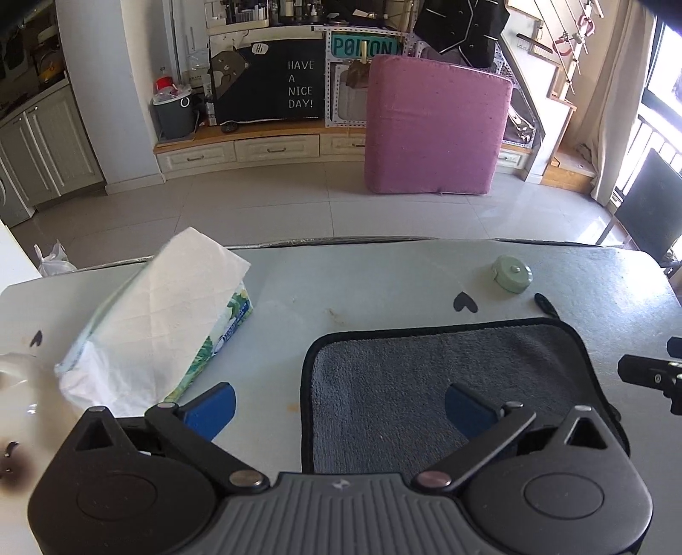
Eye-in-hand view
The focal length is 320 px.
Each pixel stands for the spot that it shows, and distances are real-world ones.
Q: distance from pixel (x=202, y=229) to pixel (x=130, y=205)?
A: Looks like 0.645 m.
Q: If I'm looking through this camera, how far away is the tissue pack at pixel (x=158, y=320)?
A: It's roughly 0.210 m from the lens.
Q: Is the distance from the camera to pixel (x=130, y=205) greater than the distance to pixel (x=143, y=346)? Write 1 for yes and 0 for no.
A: 1
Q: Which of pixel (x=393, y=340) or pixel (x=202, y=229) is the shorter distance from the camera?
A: Pixel (x=393, y=340) sits closer.
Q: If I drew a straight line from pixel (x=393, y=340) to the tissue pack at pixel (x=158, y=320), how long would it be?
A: 0.194 m
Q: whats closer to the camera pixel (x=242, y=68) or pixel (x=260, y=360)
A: Pixel (x=260, y=360) is closer to the camera.
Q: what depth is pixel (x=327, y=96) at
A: Around 1.389 m.
